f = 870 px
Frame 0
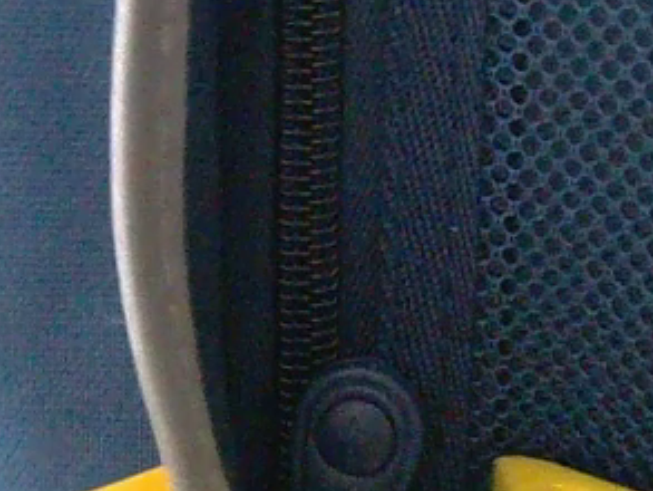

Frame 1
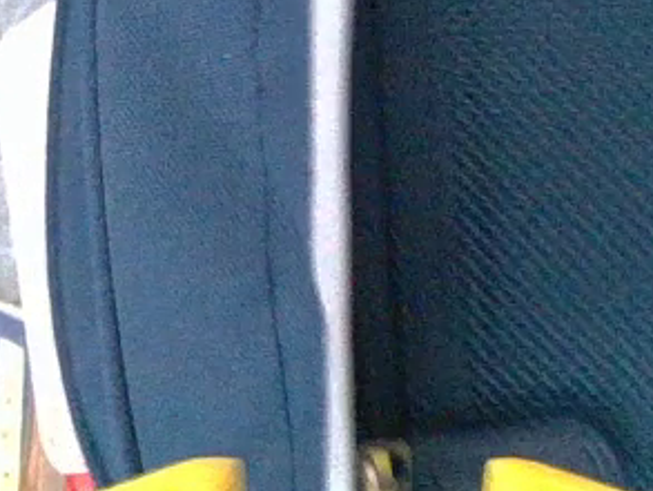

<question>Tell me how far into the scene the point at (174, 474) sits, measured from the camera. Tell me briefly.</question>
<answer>The scene depth at the point at (174, 474) is 88 millimeters.</answer>
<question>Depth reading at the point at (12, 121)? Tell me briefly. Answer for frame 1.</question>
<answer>The point at (12, 121) is at a depth of 449 millimeters.</answer>
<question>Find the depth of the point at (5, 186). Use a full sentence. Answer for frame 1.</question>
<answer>Looking through the camera, the point at (5, 186) is about 462 millimeters away.</answer>
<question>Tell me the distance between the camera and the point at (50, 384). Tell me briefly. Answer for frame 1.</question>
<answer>The point at (50, 384) is at a depth of 417 millimeters.</answer>
